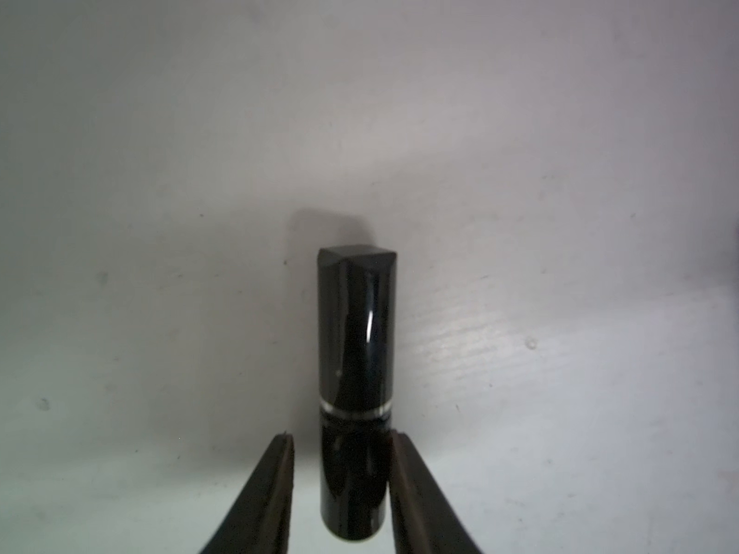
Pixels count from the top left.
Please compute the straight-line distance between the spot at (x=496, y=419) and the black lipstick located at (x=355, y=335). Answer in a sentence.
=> The distance from the spot at (x=496, y=419) to the black lipstick located at (x=355, y=335) is 0.061m.
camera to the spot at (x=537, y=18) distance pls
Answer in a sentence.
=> The scene depth at the spot at (x=537, y=18) is 0.077m.
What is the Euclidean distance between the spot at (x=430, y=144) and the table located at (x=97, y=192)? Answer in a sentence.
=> Going straight from the spot at (x=430, y=144) to the table located at (x=97, y=192) covers 0.089m.
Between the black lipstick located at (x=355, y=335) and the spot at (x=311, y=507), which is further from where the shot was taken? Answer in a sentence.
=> Of the spot at (x=311, y=507) and the black lipstick located at (x=355, y=335), the one with the larger depth is the spot at (x=311, y=507).
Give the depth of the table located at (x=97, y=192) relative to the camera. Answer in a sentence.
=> From the lens, the table located at (x=97, y=192) is about 0.077m away.
